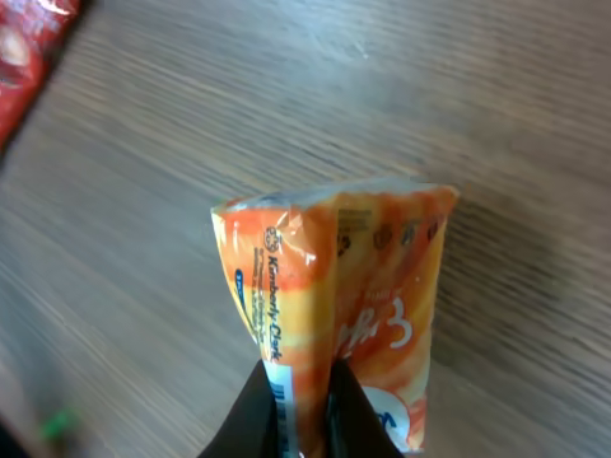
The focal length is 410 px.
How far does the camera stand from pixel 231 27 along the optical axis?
0.136 metres

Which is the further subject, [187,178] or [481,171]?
[187,178]

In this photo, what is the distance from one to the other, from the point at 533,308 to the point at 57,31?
20.9 cm

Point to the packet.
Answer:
[340, 272]

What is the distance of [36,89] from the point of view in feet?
0.660

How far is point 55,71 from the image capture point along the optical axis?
0.192m

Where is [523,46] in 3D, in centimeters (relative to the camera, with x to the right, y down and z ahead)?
(5.1, -4.3, 9.6)

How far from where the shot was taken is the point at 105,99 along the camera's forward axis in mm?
180

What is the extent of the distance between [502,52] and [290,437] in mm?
98

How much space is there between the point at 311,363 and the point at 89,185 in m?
0.178

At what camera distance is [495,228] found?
0.111 meters

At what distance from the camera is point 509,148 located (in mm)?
104

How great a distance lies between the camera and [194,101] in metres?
0.153

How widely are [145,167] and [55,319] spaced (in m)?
0.157

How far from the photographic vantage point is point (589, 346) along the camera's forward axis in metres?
0.108

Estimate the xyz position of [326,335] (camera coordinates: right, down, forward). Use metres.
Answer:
(0.004, 0.018, 0.070)

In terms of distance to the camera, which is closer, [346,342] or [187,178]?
[346,342]

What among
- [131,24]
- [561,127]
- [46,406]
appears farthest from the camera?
[46,406]
